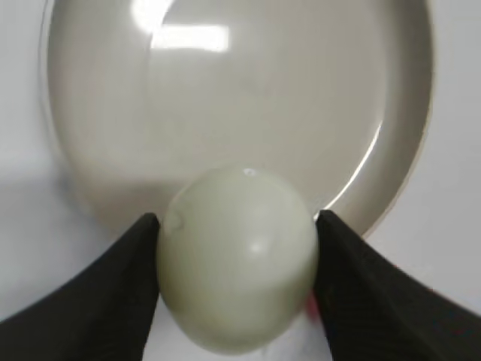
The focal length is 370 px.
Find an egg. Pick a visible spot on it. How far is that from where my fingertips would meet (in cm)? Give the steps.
Where the fingertips would meet: pixel (238, 244), depth ≈ 12.1 cm
Egg: pixel (237, 259), depth ≈ 9.5 cm
Forward = object depth - fingertip depth = 9.5 - 12.1 = -2.6 cm
Right of the fingertips ≈ 0.0 cm
Down from the fingertips ≈ -0.2 cm
Straight-line distance = √(forward² + right² + down²) = √((-2.6)² + 0.0² + (-0.2)²) = 2.6 cm
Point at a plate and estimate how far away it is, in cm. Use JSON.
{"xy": [391, 158], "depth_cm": 21.7}
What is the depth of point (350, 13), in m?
0.215
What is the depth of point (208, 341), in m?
0.101
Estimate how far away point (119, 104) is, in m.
0.187
